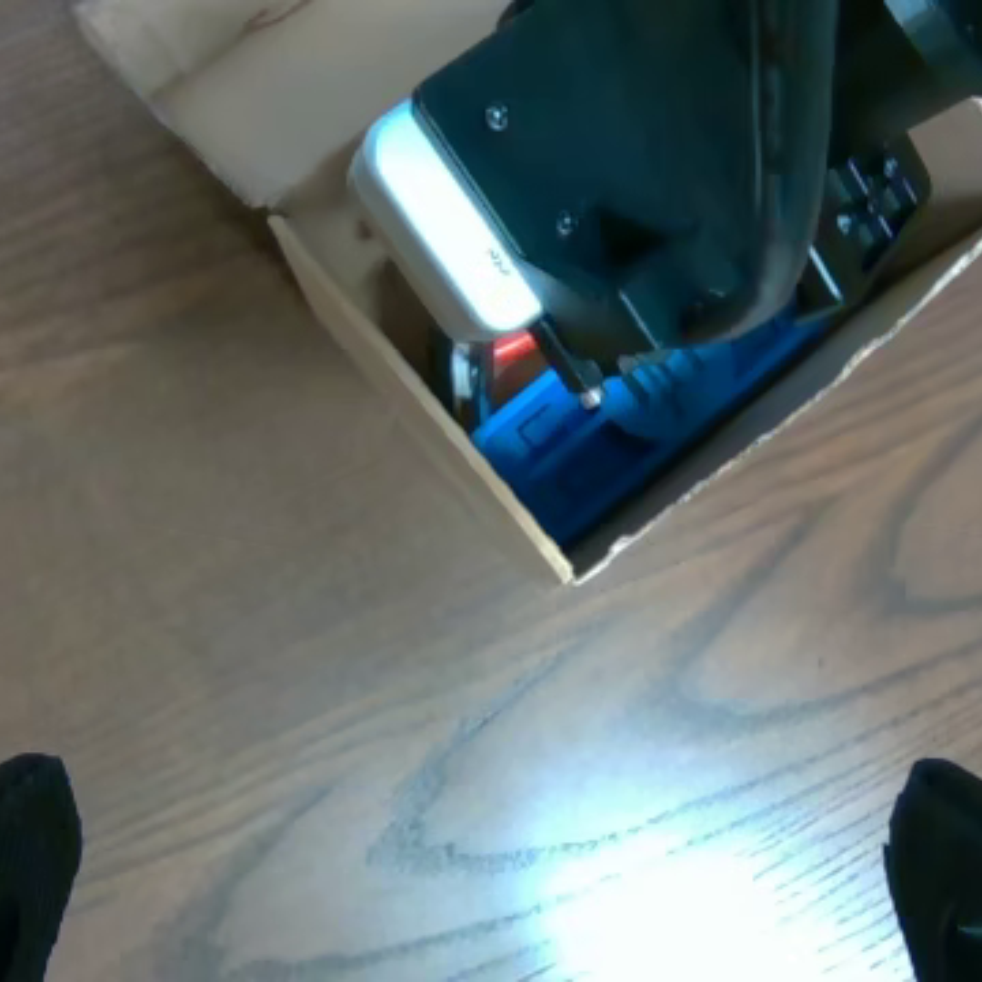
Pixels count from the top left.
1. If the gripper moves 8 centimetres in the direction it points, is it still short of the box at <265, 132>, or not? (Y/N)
Y
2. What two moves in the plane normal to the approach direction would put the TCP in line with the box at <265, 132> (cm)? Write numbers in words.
left by six centimetres, up by five centimetres
